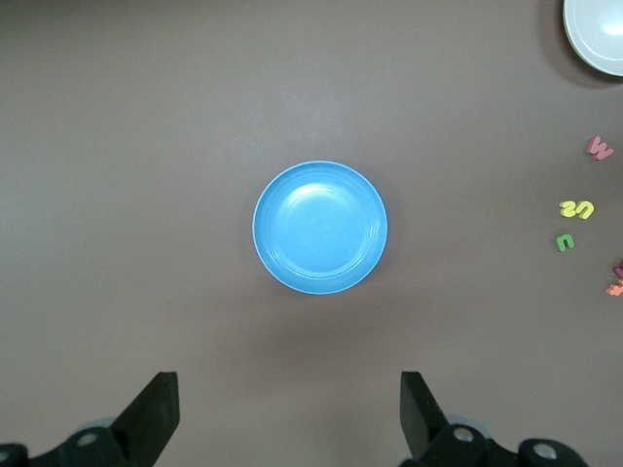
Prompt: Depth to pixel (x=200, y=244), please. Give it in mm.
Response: 578 millimeters.

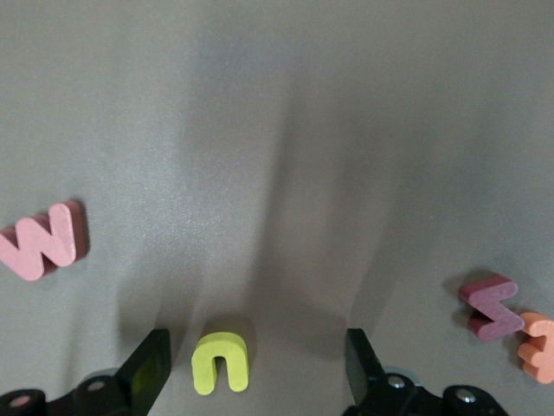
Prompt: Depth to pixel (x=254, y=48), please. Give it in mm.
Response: 133 millimeters.

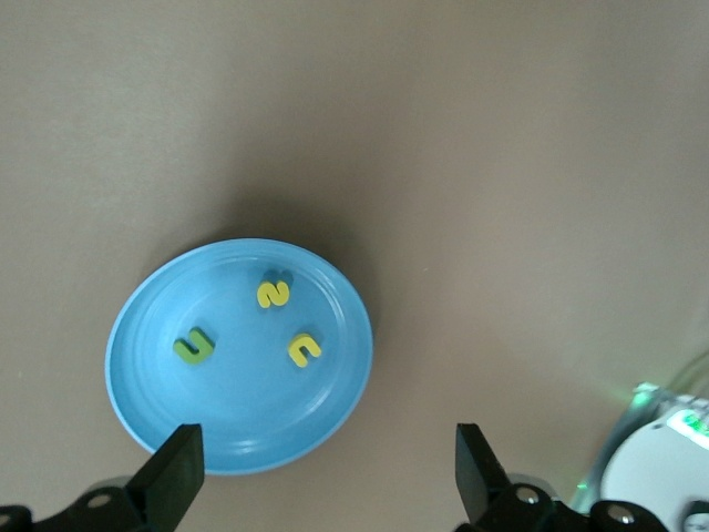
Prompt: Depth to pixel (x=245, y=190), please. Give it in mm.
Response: 316 millimeters.

